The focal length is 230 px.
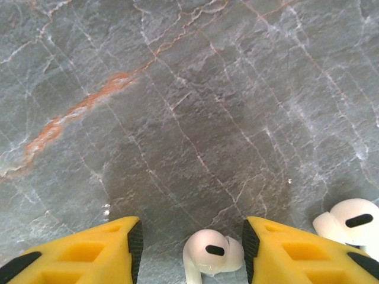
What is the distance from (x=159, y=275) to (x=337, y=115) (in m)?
0.10

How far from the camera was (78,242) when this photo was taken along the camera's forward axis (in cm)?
6.9

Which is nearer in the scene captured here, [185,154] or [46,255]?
[46,255]

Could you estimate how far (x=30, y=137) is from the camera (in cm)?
8.9

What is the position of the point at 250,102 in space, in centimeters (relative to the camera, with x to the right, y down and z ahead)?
(2.1, -1.3, 8.3)

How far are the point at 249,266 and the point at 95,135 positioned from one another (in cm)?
7.6

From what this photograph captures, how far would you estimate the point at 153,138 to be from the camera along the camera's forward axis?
0.09 m

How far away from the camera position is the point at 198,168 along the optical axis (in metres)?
0.09

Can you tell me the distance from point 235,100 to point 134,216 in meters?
0.06

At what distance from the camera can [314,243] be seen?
0.07m

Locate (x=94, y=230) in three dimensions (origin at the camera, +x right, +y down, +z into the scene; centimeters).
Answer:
(-3.3, 3.0, 7.6)

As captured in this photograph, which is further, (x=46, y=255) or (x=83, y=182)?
(x=83, y=182)

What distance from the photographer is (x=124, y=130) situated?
87 mm

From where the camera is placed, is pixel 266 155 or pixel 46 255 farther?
pixel 266 155

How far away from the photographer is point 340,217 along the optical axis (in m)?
0.08

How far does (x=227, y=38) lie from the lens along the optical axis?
0.259ft
